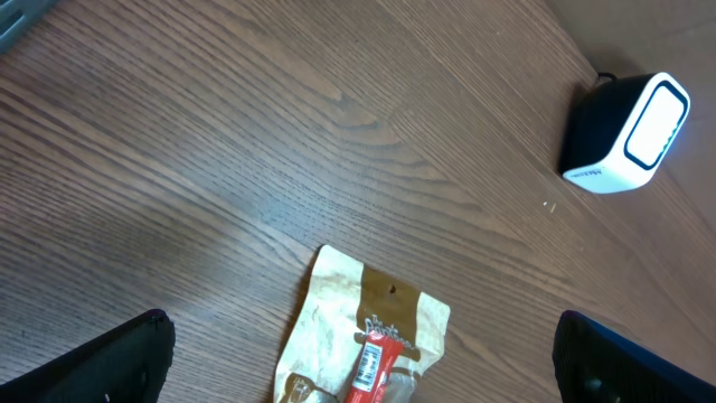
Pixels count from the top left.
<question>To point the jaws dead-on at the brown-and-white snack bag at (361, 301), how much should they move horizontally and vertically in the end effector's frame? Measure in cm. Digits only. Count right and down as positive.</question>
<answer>[0.2, 12.7]</answer>
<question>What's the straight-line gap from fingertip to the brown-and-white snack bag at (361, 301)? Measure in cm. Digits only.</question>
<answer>20.1</answer>
